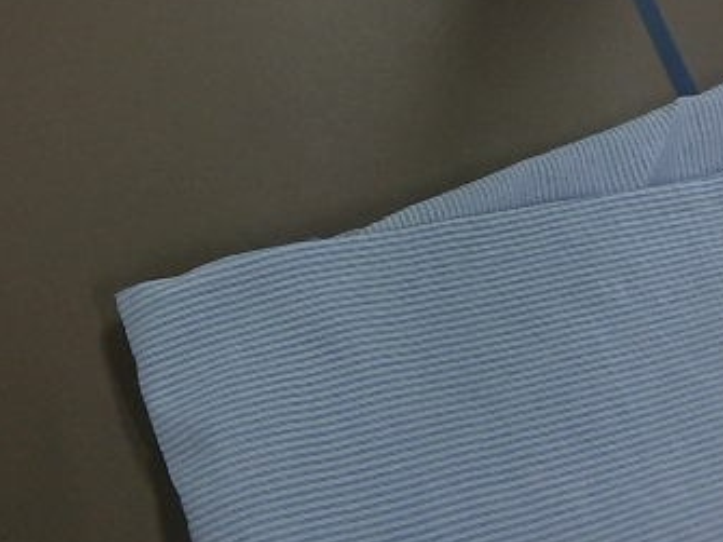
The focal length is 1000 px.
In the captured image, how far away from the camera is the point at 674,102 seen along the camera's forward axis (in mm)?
407

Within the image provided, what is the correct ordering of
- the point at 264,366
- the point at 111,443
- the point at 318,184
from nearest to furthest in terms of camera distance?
the point at 111,443 → the point at 264,366 → the point at 318,184

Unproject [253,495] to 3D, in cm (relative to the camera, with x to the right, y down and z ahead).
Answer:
(-3.2, 6.7, 30.6)

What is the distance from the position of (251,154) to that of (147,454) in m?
0.113

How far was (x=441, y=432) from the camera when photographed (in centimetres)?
32.7

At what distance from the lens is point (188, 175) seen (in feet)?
1.145

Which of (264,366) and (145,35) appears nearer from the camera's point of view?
(264,366)

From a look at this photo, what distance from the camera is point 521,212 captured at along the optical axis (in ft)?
1.213

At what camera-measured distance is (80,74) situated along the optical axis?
358mm

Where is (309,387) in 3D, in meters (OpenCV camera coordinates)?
(-0.017, 0.037, 0.324)

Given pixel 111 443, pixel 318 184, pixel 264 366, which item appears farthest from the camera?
pixel 318 184

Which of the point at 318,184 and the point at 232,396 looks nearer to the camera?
the point at 232,396

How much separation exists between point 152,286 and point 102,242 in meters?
0.024

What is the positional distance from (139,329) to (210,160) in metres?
0.070

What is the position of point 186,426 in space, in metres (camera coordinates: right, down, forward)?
(-0.054, 0.047, 0.310)

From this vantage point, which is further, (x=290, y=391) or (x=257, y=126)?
(x=257, y=126)

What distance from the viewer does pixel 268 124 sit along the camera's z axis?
0.365 m

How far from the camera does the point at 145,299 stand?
32.4 centimetres

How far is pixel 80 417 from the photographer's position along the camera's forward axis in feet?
1.002

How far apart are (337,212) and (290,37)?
0.078 m

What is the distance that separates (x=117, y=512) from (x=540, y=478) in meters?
0.131

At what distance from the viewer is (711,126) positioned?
40.1cm

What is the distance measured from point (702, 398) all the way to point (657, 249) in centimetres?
5.7
